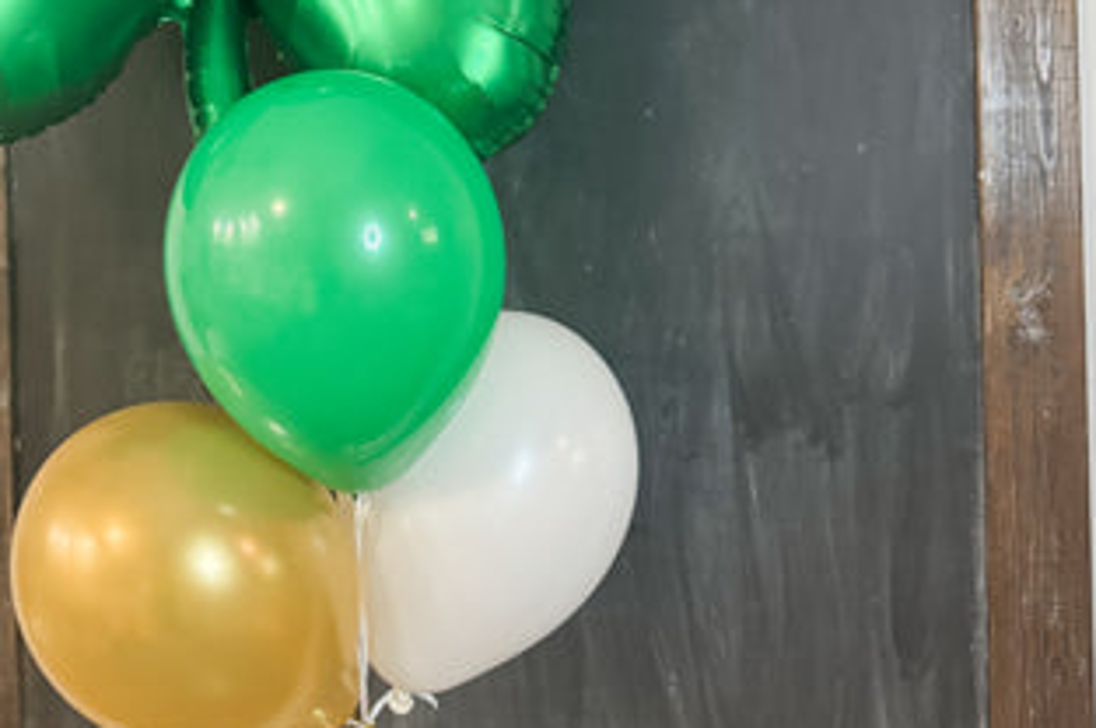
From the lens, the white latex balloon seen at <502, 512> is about 88 in away.
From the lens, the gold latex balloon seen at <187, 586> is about 87 in away.
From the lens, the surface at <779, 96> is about 101 in away.
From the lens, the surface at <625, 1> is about 102 in away.
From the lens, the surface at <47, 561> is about 89 in away.
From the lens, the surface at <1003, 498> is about 99 in away.
